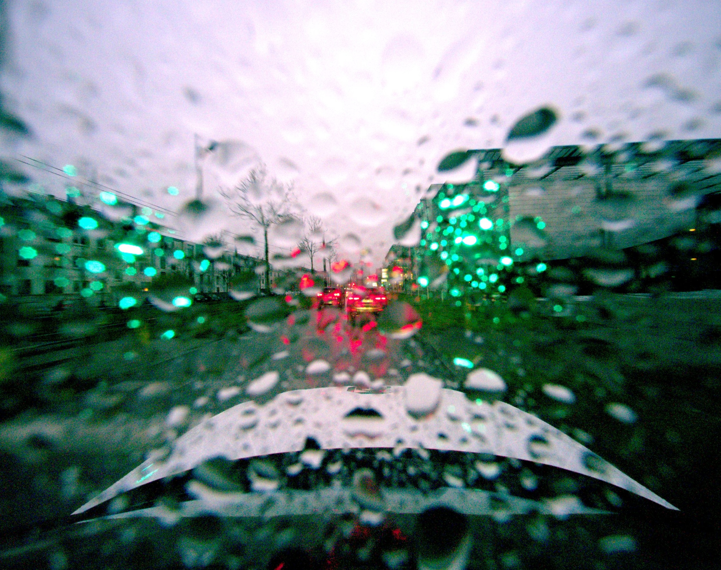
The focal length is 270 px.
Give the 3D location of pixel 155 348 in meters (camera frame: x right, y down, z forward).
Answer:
(-5.46, 1.65, 7.00)

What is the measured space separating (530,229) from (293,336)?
118ft

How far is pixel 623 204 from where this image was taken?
34.5 metres

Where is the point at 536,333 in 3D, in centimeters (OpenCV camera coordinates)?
(493, 142, 778)

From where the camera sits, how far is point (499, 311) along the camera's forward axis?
1295cm

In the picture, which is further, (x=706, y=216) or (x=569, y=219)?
(x=706, y=216)

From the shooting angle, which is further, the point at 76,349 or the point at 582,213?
the point at 582,213

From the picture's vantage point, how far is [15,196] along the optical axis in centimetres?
410

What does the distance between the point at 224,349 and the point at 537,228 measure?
127ft

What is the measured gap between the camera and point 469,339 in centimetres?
724

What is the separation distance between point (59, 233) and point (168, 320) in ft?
114

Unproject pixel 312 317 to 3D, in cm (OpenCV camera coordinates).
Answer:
(-279, 176, 1424)

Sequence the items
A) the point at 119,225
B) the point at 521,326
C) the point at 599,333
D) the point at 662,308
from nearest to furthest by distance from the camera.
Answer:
1. the point at 119,225
2. the point at 599,333
3. the point at 521,326
4. the point at 662,308

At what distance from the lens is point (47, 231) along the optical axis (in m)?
32.0

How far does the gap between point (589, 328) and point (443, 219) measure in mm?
5775

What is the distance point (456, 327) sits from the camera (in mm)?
9370

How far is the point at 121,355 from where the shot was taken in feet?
21.0

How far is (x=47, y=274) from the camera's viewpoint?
31.6 m

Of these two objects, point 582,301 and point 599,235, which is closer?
point 582,301

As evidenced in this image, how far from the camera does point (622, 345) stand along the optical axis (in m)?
5.92

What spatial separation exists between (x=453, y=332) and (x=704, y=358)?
16.1ft

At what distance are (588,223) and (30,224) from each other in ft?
216

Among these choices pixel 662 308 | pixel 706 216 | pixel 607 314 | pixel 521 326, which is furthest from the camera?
pixel 706 216
